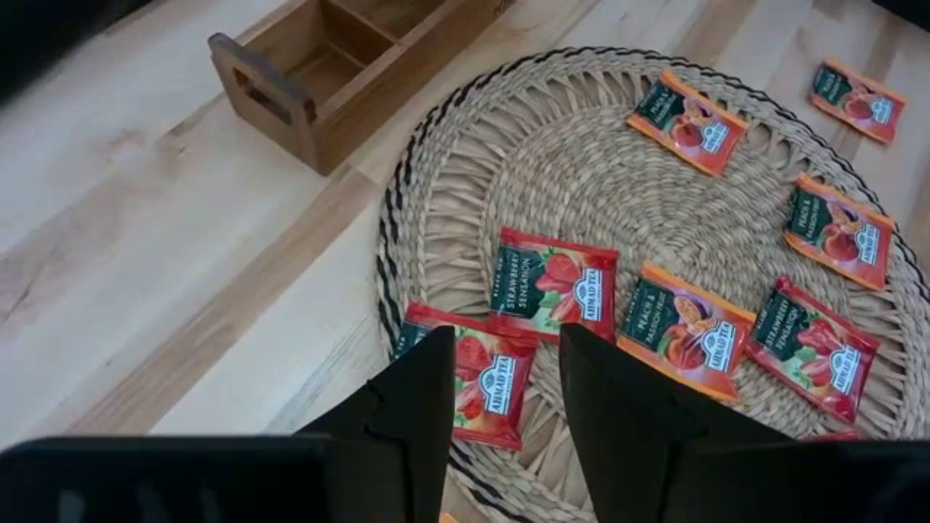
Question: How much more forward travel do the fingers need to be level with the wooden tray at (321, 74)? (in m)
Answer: 0.247 meters

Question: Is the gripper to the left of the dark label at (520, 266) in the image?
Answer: yes

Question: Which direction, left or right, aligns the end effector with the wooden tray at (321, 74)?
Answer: left

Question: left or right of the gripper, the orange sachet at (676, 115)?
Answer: right

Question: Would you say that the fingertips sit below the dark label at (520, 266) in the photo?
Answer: yes

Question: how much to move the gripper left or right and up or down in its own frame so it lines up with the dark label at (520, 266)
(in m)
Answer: right by 0.021 meters / down by 0.040 meters

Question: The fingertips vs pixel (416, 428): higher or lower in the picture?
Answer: higher

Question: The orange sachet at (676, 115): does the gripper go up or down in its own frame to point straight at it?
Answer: up

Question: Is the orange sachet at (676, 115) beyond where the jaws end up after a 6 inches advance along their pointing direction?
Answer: yes

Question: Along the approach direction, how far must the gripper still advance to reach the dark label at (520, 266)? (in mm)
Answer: 168 millimeters

